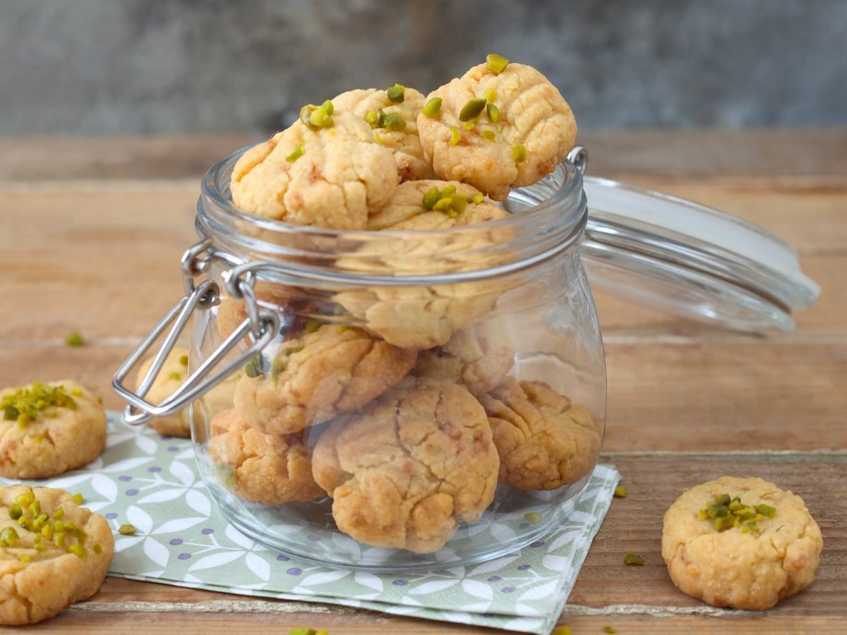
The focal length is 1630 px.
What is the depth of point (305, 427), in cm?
40.5
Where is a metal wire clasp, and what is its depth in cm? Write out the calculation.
Pixel: (179, 319)
Edges: (128, 422), (247, 274)
Apparent span = √((247 − 128)² + (422 − 274)²) = 190 px
True span ≈ 4.8 cm
Depth = focal length × true span / apparent span = 1630 × 4.8 / 190 = 41.2 cm
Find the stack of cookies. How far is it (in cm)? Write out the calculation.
Pixel: (401, 346)
Edges: (374, 542), (432, 92)
Apparent span = √((432 − 374)² + (542 − 92)²) = 454 px
True span ≈ 11.3 cm
Depth = focal length × true span / apparent span = 1630 × 11.3 / 454 = 40.6 cm
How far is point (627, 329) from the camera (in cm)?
59.3
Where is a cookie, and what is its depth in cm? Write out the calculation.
Pixel: (408, 466)
Edges: (332, 507), (488, 424)
Apparent span = √((488 − 332)² + (507 − 424)²) = 177 px
True span ≈ 4.3 cm
Depth = focal length × true span / apparent span = 1630 × 4.3 / 177 = 39.6 cm
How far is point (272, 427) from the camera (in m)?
0.41
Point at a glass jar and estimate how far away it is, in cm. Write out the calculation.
Pixel: (433, 361)
Edges: (128, 418), (795, 259)
Apparent span = √((795 − 128)² + (418 − 259)²) = 686 px
True span ≈ 17.3 cm
Depth = focal length × true span / apparent span = 1630 × 17.3 / 686 = 41.1 cm
